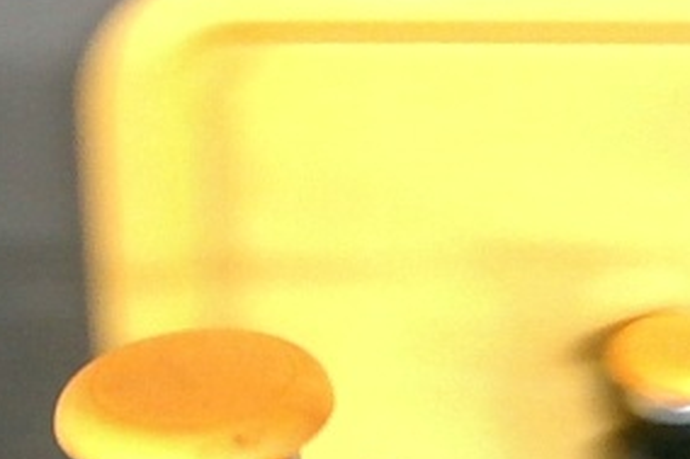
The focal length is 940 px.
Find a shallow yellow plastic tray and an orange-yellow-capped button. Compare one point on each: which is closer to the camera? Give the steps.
Shallow yellow plastic tray: pixel (428, 176), depth ≈ 27.7 cm
Orange-yellow-capped button: pixel (185, 414), depth ≈ 12.7 cm
Comparison: 12.7 < 27.7
Closer to the camera: orange-yellow-capped button
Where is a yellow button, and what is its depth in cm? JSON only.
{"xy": [671, 358], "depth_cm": 27.3}
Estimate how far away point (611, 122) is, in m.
0.274
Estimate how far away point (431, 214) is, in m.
0.281
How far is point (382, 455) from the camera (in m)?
0.307
